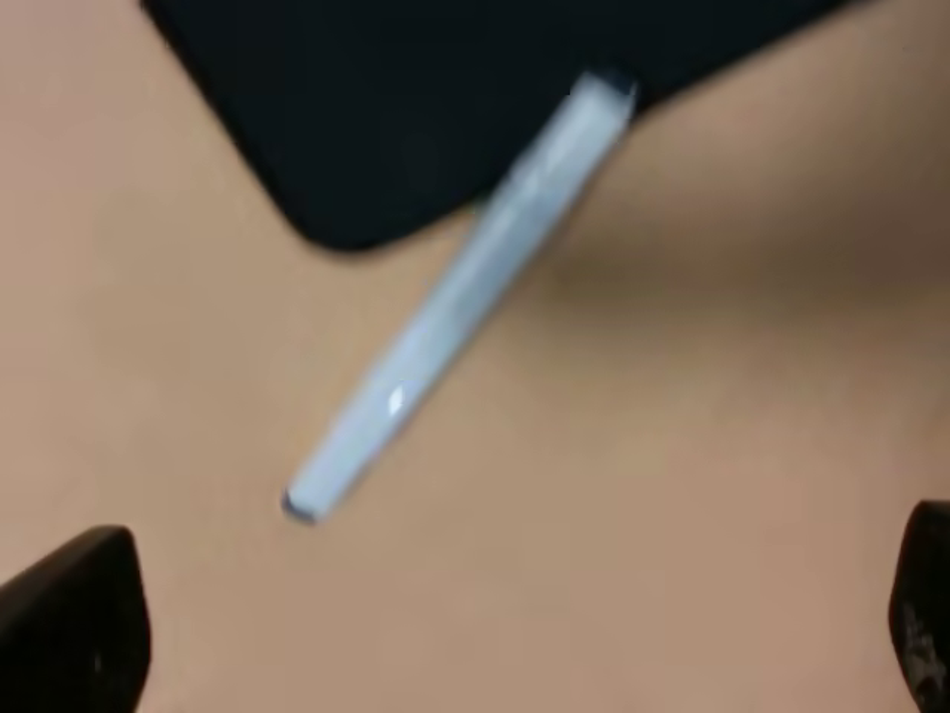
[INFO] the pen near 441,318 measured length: 16.1 cm.
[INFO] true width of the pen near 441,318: 1.7 cm.
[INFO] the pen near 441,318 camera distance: 25.4 cm.
